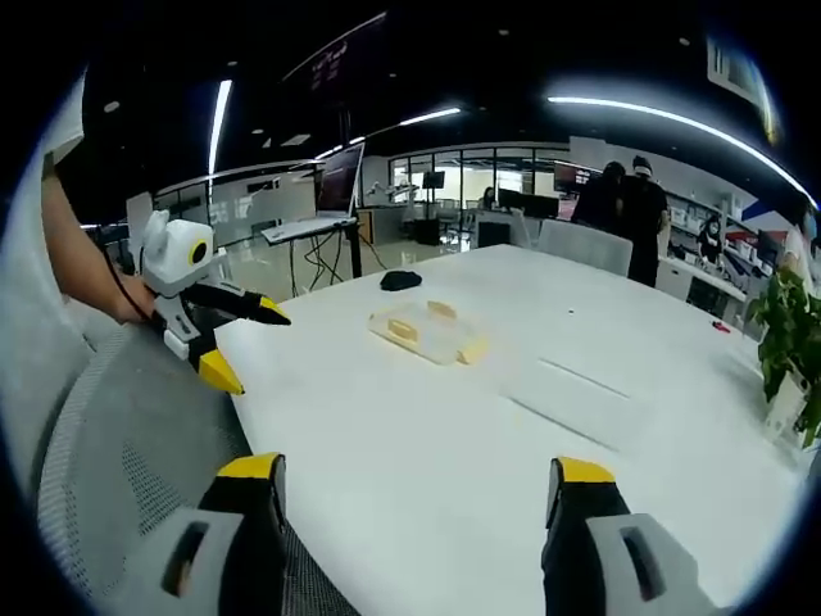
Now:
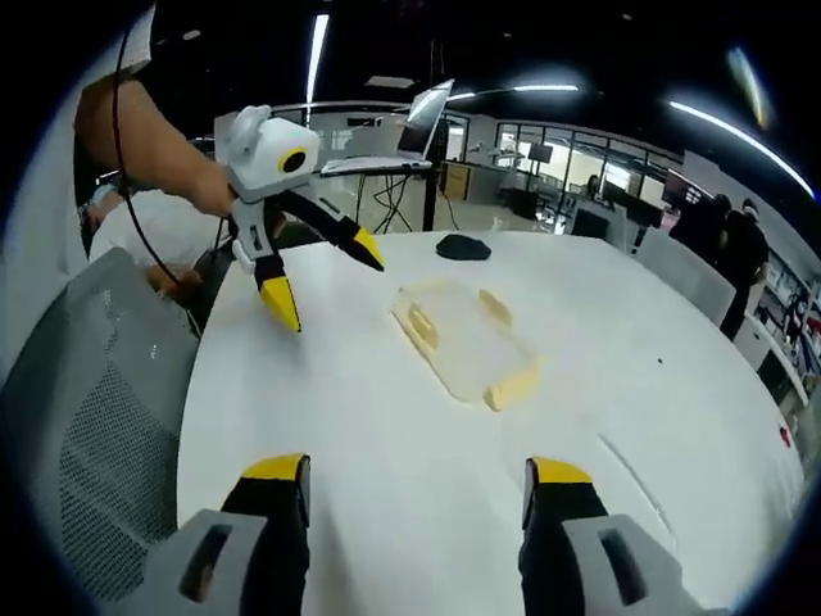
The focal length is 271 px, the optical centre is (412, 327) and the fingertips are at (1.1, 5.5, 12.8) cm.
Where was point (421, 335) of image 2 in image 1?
[402, 336]
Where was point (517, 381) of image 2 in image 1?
[475, 345]
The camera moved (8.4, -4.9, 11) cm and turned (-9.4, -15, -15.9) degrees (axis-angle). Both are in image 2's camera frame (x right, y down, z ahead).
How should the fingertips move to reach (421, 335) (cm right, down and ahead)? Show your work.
Same point in image 1: (402, 336)
Lens distortion: small
Corrected for the turn = (402, 336) rotated by (9.4, 15, 15.9) degrees = (478, 298)
Shift in x = 478 - 421 = 57 px
Pixels from centre = 478 - 412 = 66 px
Depth = (focal length * move right - pixels from centre * move ahead) / shift = (271 * 8.4 - 66 * 11) / 57 = (2276.4 - 726) / 57 = 1550.4 / 57 = 27.2 cm
Right of the camera = (x - centre x) * depth / focal length = (421 - 412) * 27.2 / 271 = 0.9 cm
Down from the camera = (y - centre y) * depth / focal length = (335 - 327) * 27.2 / 271 = 0.8 cm
From the fingertips = (right, down, depth) - fingertips = (0.9, 0.8, 27.2) - (1.1, 5.5, 12.8) = (-0.2, -4.7, 14.4) cm
Between the fingers? no
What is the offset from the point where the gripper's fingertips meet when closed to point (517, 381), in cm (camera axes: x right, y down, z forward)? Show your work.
Same point in image 1: (475, 345)
Lens distortion: too large to triangulate
Depth by eye ≈ 24.6 cm
Right of the camera ≈ 10.2 cm
Down from the camera ≈ 5.2 cm
From the fingertips = (right, down, depth) - fingertips = (10.2, 5.2, 24.6) - (1.1, 5.5, 12.8) = (9.1, -0.3, 11.8) cm
Between the fingers? no
